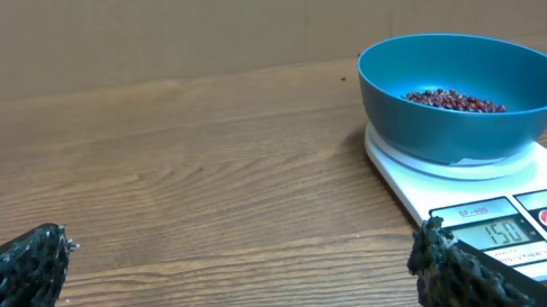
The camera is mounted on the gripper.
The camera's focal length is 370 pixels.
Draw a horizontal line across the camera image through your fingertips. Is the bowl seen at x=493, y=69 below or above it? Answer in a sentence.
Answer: In the camera image, the bowl seen at x=493, y=69 is above the fingertips.
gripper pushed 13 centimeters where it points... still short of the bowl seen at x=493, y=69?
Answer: Yes.
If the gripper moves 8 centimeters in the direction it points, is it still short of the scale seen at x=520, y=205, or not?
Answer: Yes.
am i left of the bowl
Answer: Yes.
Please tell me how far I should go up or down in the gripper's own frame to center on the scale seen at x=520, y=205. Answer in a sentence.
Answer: In the gripper's own frame, the vertical correction needed to align with the scale seen at x=520, y=205 is 11.7 centimeters down.
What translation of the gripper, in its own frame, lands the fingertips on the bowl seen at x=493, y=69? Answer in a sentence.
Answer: Using the gripper's own axes, the move from the fingertips to the bowl seen at x=493, y=69 is 25.0 centimeters right, 4.7 centimeters down and 28.0 centimeters forward.
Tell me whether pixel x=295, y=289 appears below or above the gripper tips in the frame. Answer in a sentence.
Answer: In the frame, pixel x=295, y=289 is below the gripper tips.
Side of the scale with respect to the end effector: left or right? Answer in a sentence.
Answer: To grasp the scale, the jaws have to slide right.
